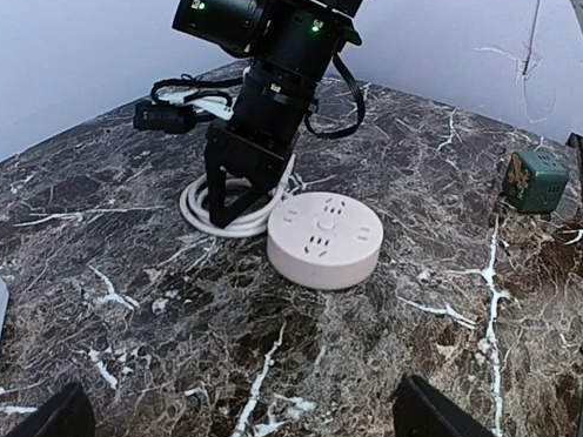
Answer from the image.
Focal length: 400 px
Seen from the camera, in which direction would pushing the round pale pink socket sideways never bring it nearer to the green cube plug: left or right?
Answer:
Left.
If the left side of the image is trimmed away right up to the gripper, is the round pale pink socket removed?
Answer:
No.
If the image were cropped to keep only x >= width / 2, would the green cube plug be cut out?
Answer:
No.
